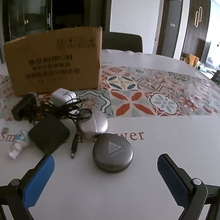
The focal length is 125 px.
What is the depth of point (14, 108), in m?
0.201
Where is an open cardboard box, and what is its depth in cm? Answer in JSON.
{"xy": [55, 61], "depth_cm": 22.4}
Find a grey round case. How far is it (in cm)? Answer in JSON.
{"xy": [113, 155], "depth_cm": 14.8}
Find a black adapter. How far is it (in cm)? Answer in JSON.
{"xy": [48, 135], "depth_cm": 16.1}
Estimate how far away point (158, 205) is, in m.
0.121
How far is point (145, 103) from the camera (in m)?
0.274
